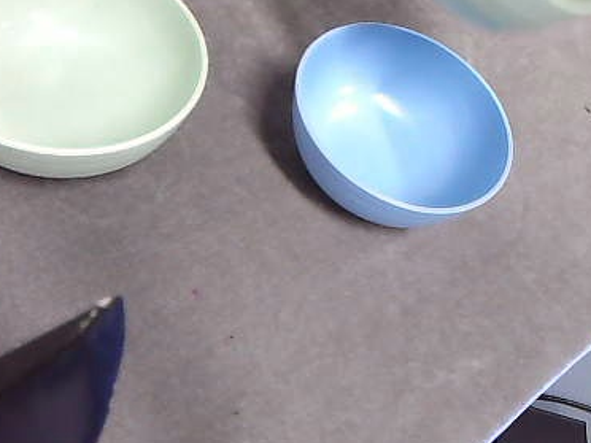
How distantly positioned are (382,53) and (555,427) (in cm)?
107.1

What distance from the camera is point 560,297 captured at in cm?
45.0

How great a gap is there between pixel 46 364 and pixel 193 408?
0.828 feet

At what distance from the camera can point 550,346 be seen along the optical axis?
427mm

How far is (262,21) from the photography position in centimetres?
49.6

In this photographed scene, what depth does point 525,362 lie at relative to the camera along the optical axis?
41.7cm

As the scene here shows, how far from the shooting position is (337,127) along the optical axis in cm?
45.4

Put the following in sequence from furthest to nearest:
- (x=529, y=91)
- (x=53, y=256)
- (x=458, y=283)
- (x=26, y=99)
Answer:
(x=529, y=91) > (x=458, y=283) > (x=26, y=99) > (x=53, y=256)

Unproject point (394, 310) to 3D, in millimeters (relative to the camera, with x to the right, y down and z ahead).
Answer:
(56, 51, 409)

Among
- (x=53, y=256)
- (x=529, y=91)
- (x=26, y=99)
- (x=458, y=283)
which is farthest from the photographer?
(x=529, y=91)

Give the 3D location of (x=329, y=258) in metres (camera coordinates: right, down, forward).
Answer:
(0.020, 0.021, 0.414)

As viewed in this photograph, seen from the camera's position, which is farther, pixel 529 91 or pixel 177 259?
pixel 529 91

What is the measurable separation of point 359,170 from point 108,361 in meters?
0.332

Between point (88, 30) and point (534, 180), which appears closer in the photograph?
point (88, 30)

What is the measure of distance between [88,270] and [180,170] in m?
0.078

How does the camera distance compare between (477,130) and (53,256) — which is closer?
(53,256)

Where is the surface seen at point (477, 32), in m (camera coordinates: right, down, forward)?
(0.146, -0.153, 0.563)

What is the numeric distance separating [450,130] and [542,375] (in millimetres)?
161

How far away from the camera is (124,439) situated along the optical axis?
1.104 ft

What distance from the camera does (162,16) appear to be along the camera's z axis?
1.344ft

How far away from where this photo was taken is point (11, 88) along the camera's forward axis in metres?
0.402

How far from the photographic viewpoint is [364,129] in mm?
463

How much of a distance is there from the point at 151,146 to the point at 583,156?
1.083 feet
